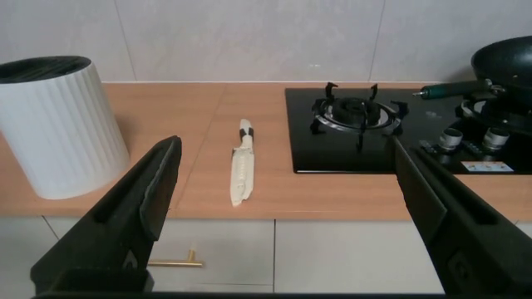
Input: Before I pick it up, is the knife wider than 3 in? (Y/N)
Output: N
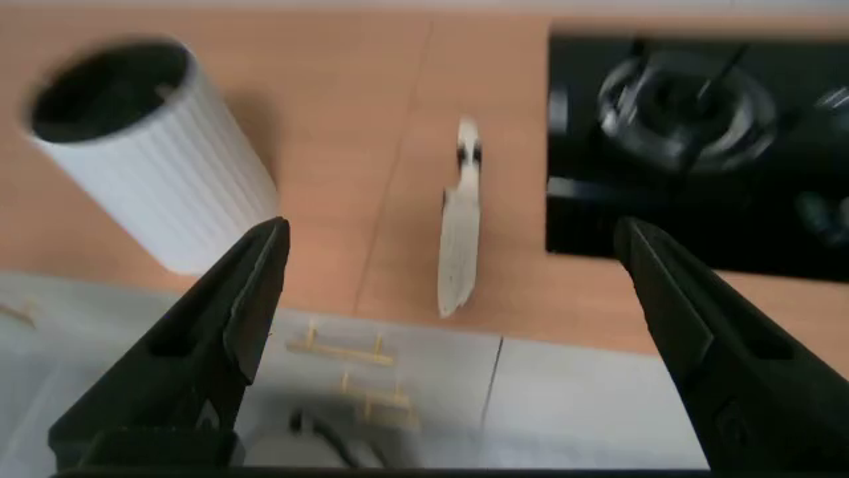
Input: Before I pick it up, is the kitchen knife wider than 2 in? (Y/N)
Output: N
